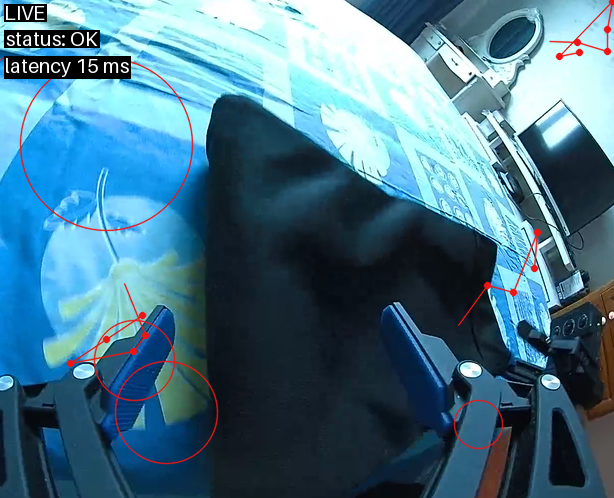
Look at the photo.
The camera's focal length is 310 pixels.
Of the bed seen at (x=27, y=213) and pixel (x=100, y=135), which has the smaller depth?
bed seen at (x=27, y=213)
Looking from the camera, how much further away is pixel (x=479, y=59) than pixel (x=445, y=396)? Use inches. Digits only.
81
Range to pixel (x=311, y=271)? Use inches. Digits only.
8
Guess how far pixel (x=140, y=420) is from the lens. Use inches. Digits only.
5
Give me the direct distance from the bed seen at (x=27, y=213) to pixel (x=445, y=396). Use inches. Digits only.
8
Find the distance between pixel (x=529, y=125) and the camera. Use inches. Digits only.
67
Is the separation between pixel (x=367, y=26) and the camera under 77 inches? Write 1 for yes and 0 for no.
1
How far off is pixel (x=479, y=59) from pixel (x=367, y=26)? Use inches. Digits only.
77
